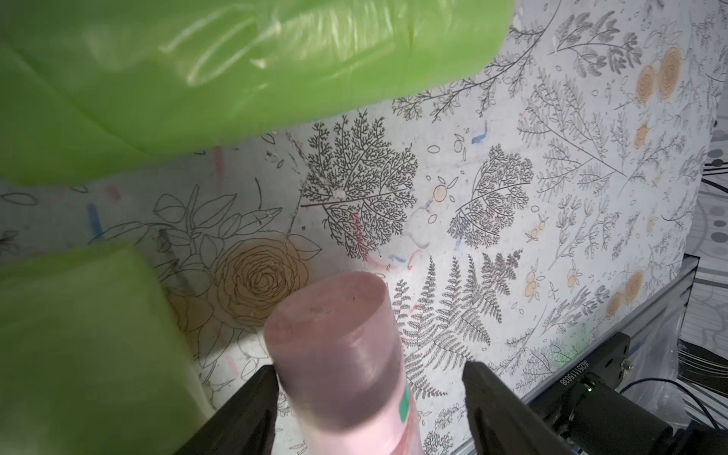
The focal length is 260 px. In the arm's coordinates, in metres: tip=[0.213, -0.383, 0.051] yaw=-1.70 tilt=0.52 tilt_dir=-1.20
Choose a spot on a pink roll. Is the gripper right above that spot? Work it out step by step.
Pink roll: pixel (332, 334)
Where the gripper would land: (368, 373)
Gap right in the image ≈ -0.014 m
Gap up in the image ≈ 0.021 m
Image right, in the arm's axes = (cos(yaw), sin(yaw)) = (cos(-1.70), sin(-1.70)) = (-0.129, -0.992)
Image up, in the arm's axes = (-sin(yaw), cos(yaw)) = (0.992, -0.129)
Move = gap right · image right + gap up · image up = -0.014 · (-0.129, -0.992) + 0.021 · (0.992, -0.129) = (0.023, 0.011) m
New position = tip + move = (0.213, -0.383) + (0.023, 0.011) = (0.236, -0.372) m
Length of the move = √(0.023² + 0.011²) = 0.025 m
Lined up (within 0.02 m)? 0.025 ≥ 0.02, so no
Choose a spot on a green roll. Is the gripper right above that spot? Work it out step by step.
Green roll: pixel (132, 82)
Where the gripper would land: (368, 373)
Gap right in the image ≈ -0.051 m
Gap up in the image ≈ 0.084 m
Image right, in the arm's axes = (cos(yaw), sin(yaw)) = (cos(-1.70), sin(-1.70)) = (-0.129, -0.992)
Image up, in the arm's axes = (-sin(yaw), cos(yaw)) = (0.992, -0.129)
Move = gap right · image right + gap up · image up = -0.051 · (-0.129, -0.992) + 0.084 · (0.992, -0.129) = (0.090, 0.040) m
New position = tip + move = (0.213, -0.383) + (0.090, 0.040) = (0.303, -0.343) m
Length of the move = √(0.090² + 0.040²) = 0.098 m
Lined up (within 0.02 m)? 0.098 ≥ 0.02, so no
